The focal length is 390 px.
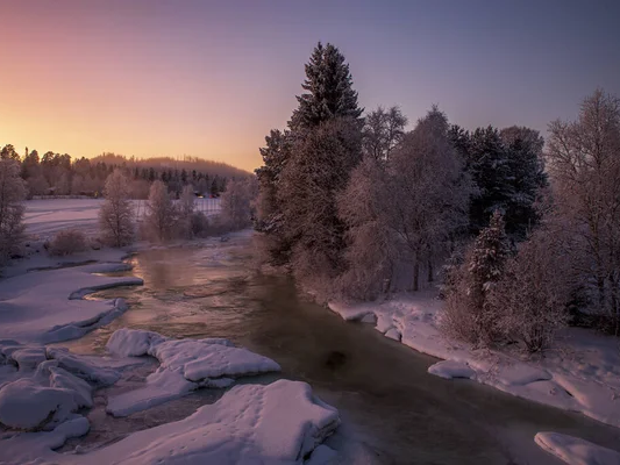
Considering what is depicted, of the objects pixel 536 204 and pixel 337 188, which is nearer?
pixel 536 204

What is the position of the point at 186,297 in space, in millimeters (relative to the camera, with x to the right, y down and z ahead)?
(-8267, 4324, 26032)

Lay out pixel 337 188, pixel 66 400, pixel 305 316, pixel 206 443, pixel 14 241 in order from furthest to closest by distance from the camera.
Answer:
pixel 14 241 > pixel 337 188 > pixel 305 316 > pixel 66 400 > pixel 206 443

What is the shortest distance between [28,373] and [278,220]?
67.1 feet

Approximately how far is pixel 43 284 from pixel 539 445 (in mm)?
30330

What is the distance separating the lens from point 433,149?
78.6ft

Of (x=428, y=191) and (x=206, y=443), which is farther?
(x=428, y=191)

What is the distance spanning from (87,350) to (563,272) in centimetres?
1991

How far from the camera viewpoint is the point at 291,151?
29.5 metres

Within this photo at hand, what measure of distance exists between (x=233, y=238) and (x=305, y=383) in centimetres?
4982

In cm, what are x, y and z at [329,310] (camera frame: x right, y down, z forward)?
(121, 483, 2402)

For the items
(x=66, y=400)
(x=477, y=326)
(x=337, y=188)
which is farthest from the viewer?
(x=337, y=188)

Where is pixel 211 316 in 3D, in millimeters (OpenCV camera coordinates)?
(-5568, 4745, 21880)

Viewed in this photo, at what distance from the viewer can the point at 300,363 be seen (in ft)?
53.6

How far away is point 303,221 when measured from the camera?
93.2 ft

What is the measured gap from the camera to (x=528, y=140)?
3287 cm

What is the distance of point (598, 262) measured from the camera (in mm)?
15736

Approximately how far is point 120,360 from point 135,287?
1432 cm

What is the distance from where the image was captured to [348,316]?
2245 centimetres

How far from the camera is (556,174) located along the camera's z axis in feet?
55.3

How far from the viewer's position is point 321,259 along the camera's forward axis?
2709 centimetres

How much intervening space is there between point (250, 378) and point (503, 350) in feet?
33.3

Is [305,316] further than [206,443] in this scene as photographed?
Yes
